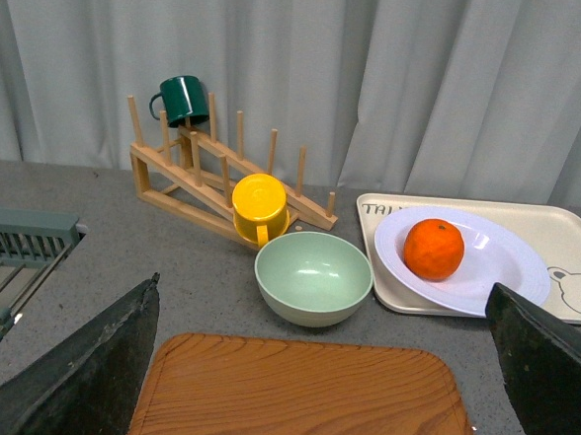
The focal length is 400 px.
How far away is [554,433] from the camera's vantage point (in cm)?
7.8

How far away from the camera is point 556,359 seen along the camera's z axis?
7.7 cm

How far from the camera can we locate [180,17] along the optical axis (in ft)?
2.021

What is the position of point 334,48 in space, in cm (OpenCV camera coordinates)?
(6.8, -26.0, 61.1)

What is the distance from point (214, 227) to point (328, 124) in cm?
26.2

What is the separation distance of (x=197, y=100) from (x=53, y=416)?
642 millimetres

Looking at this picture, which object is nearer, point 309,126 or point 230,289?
point 230,289

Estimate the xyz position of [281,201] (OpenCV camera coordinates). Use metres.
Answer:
(-0.012, -0.019, 0.485)

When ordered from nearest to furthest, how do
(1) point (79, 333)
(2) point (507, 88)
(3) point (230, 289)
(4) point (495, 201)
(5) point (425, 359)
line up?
(1) point (79, 333) < (5) point (425, 359) < (3) point (230, 289) < (2) point (507, 88) < (4) point (495, 201)

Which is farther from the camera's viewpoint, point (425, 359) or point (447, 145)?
point (447, 145)

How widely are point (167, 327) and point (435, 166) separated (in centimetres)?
52.4

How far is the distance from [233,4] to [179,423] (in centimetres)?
57.4

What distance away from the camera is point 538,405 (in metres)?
0.082

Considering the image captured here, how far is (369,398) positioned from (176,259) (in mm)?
308

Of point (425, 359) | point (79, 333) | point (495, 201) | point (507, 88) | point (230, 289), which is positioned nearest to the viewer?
point (79, 333)

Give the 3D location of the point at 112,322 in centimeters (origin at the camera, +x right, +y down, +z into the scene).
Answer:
(-3.6, 2.1, 7.8)

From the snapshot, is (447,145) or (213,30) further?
(447,145)

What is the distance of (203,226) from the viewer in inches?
23.99

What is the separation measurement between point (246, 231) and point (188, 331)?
0.477 ft

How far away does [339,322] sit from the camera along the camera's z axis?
1.523ft

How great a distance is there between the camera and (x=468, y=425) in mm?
359

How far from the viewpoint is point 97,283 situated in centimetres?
49.1

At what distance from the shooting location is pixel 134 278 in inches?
19.76
